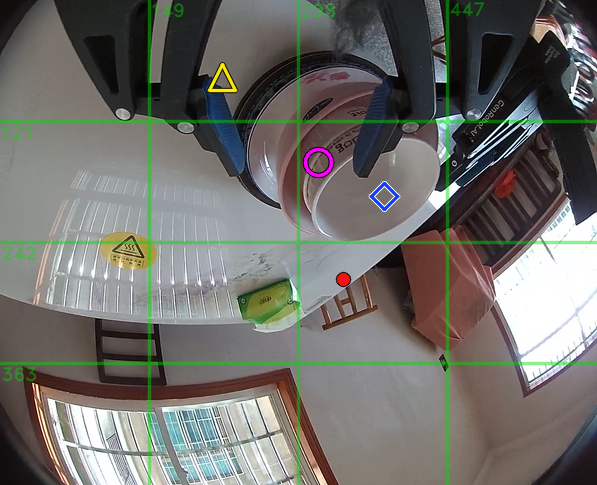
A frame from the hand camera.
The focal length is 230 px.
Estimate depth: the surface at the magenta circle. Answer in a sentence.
Looking through the camera, the surface at the magenta circle is about 14.6 centimetres away.
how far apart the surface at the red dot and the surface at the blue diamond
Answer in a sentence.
The surface at the red dot and the surface at the blue diamond are 48.5 centimetres apart.
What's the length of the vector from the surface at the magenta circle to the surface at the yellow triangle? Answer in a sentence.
The surface at the magenta circle and the surface at the yellow triangle sit about 12.7 centimetres from each other.
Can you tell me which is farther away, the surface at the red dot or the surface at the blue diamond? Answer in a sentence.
Of the surface at the red dot and the surface at the blue diamond, the one with the larger depth is the surface at the red dot.
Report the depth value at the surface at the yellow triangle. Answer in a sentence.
The camera is separated from the surface at the yellow triangle by 16.7 centimetres.
